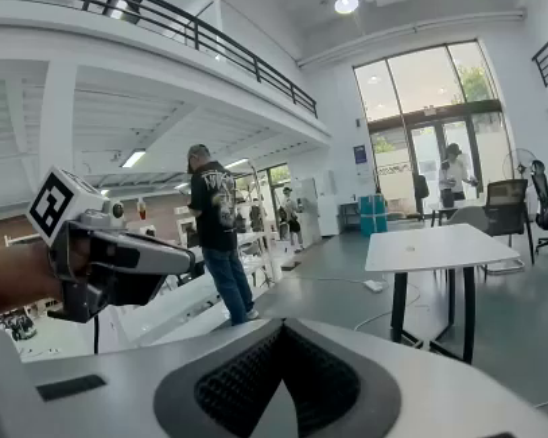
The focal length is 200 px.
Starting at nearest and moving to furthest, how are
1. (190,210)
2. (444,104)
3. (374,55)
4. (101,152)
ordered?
(190,210) < (101,152) < (444,104) < (374,55)

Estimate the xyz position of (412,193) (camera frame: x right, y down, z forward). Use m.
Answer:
(3.473, -0.661, 4.462)

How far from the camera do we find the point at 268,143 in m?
5.089

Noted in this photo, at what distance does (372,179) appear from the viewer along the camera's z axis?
15.679ft

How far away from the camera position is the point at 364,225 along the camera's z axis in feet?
13.832

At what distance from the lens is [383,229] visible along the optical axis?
13.329 feet

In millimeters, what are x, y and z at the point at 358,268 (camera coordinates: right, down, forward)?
(1170, 692, 2630)

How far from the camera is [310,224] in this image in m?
5.203

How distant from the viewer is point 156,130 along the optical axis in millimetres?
2780

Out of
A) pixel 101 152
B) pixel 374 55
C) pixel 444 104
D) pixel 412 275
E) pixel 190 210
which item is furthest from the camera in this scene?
pixel 374 55

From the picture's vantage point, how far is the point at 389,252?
0.974m

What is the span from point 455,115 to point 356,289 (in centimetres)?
498.1

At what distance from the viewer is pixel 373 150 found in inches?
188.40

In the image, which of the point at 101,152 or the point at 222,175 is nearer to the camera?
the point at 222,175

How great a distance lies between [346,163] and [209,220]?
4540 millimetres

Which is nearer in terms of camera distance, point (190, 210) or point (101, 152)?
point (190, 210)

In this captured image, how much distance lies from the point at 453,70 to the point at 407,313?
5.867m

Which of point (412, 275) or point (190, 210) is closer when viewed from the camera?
point (190, 210)

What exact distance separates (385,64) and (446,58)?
160.7cm

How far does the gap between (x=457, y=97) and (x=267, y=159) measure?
553.4cm

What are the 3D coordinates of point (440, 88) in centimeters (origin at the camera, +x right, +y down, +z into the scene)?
(405.1, -327.0, 360.2)

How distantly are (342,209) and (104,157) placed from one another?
17.137 feet

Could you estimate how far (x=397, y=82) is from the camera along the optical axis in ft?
13.590
